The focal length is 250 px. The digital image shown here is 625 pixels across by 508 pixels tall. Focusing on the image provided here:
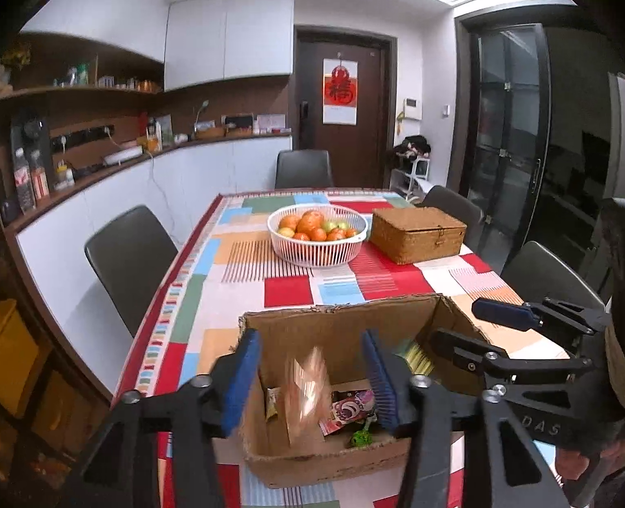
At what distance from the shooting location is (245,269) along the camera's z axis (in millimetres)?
573

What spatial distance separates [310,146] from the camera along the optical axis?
2.287m

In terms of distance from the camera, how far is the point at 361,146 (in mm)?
2345

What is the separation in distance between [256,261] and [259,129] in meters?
1.743

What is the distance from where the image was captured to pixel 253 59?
1428 mm

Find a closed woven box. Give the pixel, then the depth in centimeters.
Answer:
(417, 233), 56.9 centimeters

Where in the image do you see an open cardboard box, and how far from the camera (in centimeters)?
[337, 322], 25.3 centimeters

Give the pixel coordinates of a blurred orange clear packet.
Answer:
(305, 395)

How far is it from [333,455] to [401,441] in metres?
0.047

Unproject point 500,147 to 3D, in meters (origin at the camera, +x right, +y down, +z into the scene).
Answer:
(1.291, -0.765, 1.258)

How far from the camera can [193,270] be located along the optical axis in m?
0.554

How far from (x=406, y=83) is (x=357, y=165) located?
3.349ft

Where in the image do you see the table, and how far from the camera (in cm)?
(242, 292), 49.7 cm

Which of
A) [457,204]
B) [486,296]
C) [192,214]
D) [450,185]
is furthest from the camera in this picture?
[192,214]

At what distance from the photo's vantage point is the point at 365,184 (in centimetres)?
255.5

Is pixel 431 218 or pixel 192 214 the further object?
pixel 192 214

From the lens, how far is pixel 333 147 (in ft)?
7.602

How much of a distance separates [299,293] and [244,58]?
1.865 m

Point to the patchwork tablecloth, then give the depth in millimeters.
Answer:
(248, 254), 638 millimeters

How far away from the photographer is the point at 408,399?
70 mm

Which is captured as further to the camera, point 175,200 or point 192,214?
point 192,214

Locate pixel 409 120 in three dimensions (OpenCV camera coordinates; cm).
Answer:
(94.1, -131.8, 207.0)
